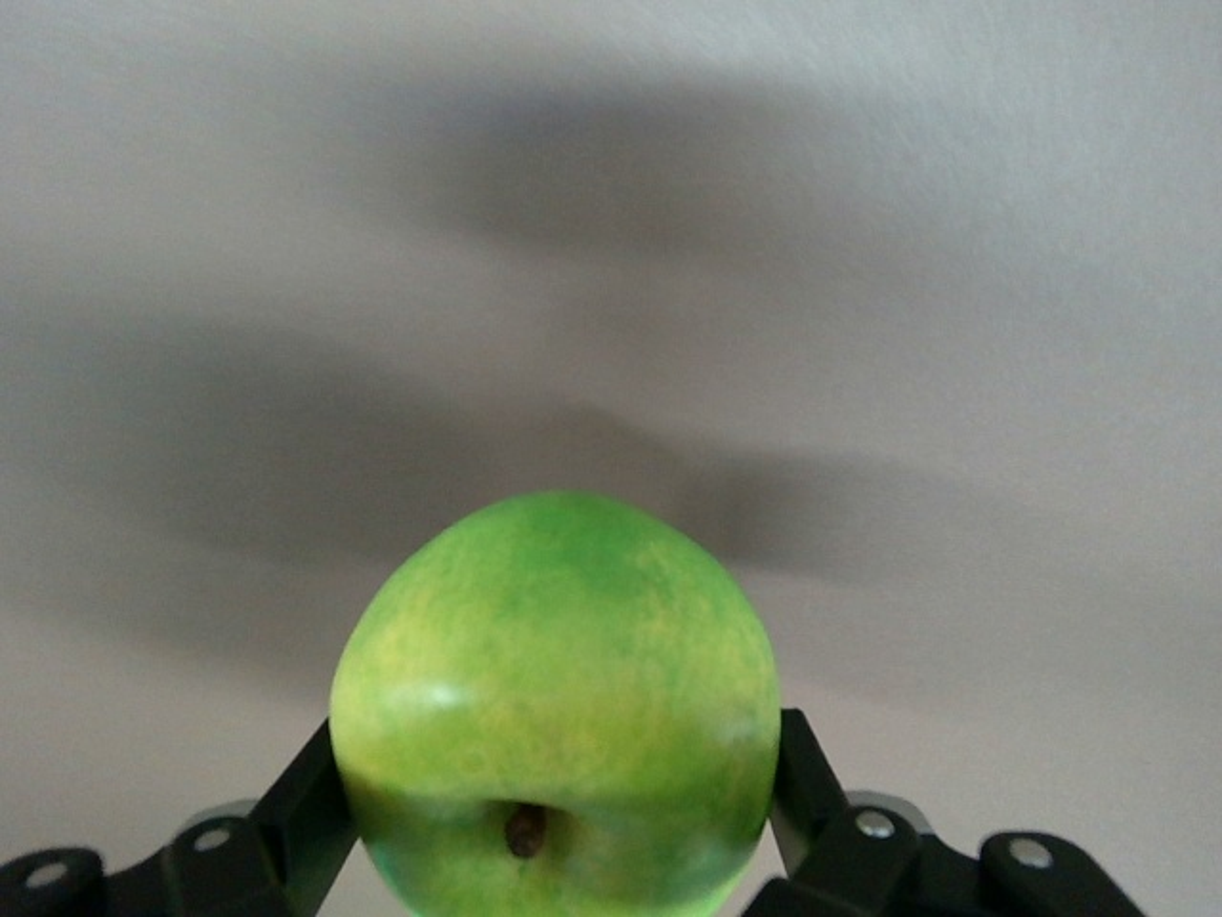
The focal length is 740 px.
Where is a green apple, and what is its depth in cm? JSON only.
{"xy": [558, 696], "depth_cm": 10.9}
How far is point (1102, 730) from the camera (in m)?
0.234
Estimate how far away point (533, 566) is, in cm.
11.9
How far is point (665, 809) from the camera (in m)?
0.113
